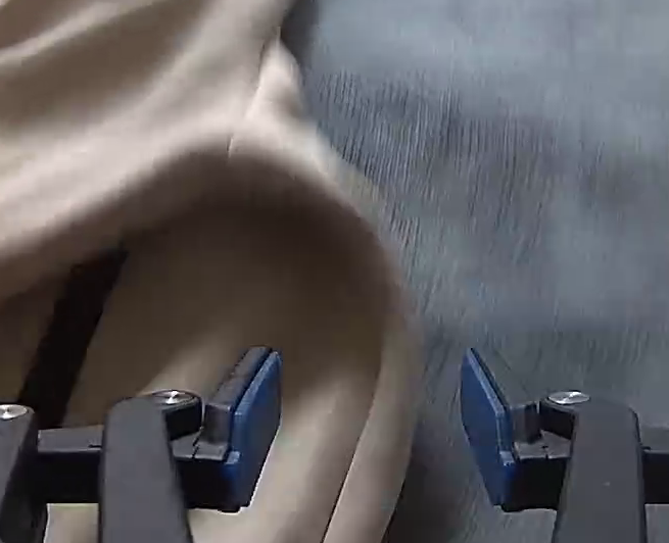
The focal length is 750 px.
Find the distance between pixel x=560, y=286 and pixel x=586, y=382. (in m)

0.034m.

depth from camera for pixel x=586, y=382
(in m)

0.214m.

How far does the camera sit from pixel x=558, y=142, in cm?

26.8cm.

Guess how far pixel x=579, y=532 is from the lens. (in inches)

2.7in.

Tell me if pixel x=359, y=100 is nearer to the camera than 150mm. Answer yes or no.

No.

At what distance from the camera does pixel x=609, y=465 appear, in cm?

8.0cm.

